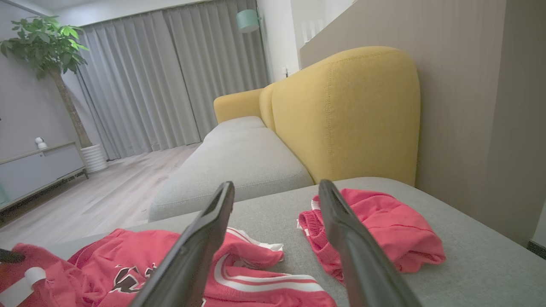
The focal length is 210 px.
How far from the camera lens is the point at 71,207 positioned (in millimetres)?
1787

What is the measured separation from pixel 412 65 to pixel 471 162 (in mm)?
295

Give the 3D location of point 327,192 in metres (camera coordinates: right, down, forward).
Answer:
(0.025, 0.010, 0.097)

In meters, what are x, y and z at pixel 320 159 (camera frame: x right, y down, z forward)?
(0.149, -0.034, 0.667)

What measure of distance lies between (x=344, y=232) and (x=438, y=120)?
0.675 metres

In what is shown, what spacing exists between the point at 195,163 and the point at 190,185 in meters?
0.241

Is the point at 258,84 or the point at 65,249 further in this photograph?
the point at 258,84

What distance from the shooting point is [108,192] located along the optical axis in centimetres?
199.7

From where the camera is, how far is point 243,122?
2244 millimetres

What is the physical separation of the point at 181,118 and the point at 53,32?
1.849 meters

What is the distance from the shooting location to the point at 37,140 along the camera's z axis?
2.403 meters

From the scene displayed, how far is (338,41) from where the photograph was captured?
1049 millimetres

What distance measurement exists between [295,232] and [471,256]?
0.748 ft

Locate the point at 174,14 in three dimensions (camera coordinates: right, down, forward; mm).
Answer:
(-1531, -2423, 3185)

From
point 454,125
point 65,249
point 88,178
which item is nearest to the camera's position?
point 65,249

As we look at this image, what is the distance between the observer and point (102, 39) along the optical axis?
309.2 cm

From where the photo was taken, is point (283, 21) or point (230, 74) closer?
point (283, 21)

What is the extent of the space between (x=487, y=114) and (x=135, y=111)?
4247 mm

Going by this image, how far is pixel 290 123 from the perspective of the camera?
3.278 ft

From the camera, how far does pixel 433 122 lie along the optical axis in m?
0.587

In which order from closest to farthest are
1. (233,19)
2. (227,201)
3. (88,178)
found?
(227,201), (88,178), (233,19)

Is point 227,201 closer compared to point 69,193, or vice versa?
point 227,201

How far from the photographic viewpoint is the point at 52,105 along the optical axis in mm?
2687
